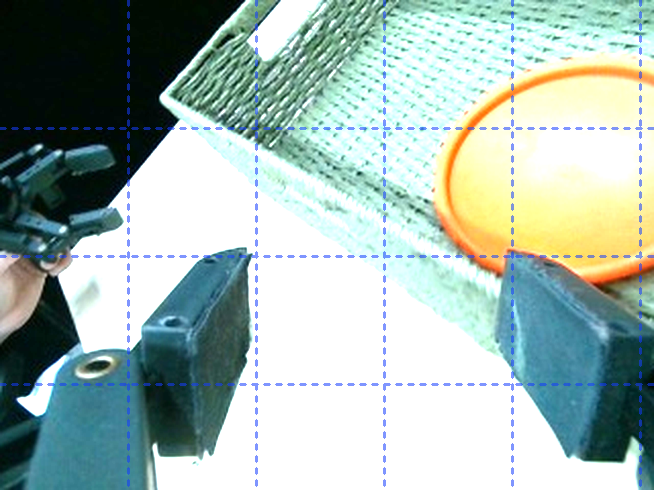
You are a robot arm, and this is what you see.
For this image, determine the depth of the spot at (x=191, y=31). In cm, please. The spot at (x=191, y=31) sits about 105.9 centimetres away.
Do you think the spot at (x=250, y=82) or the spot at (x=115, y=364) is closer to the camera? That's the spot at (x=115, y=364).
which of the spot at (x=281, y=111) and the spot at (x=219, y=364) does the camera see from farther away the spot at (x=281, y=111)
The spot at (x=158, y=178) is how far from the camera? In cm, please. It's 56.3 centimetres away.
